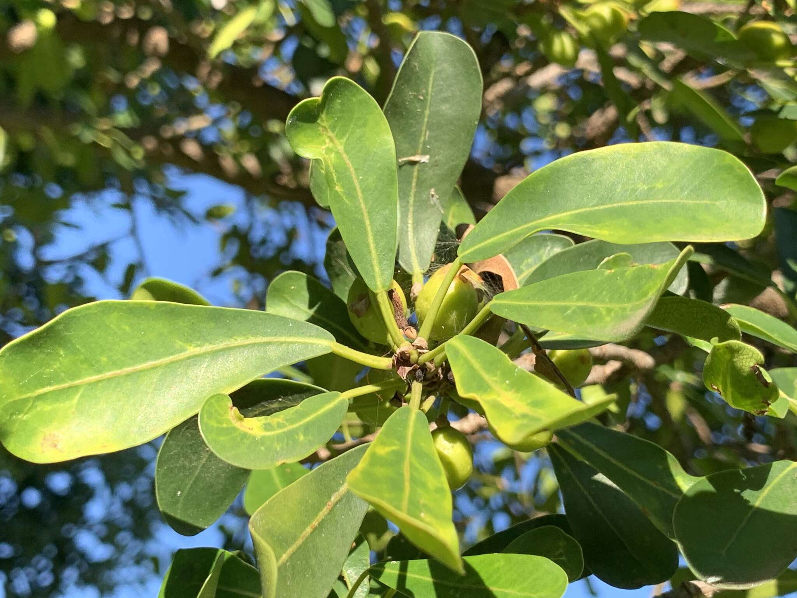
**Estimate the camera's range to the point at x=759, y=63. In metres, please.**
0.367 metres

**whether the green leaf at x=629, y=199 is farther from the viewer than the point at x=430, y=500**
yes

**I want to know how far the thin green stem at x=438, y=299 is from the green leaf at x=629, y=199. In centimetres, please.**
5.7 centimetres

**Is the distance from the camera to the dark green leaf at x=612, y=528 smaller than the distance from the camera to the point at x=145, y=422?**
no

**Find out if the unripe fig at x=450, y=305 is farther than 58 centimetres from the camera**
no

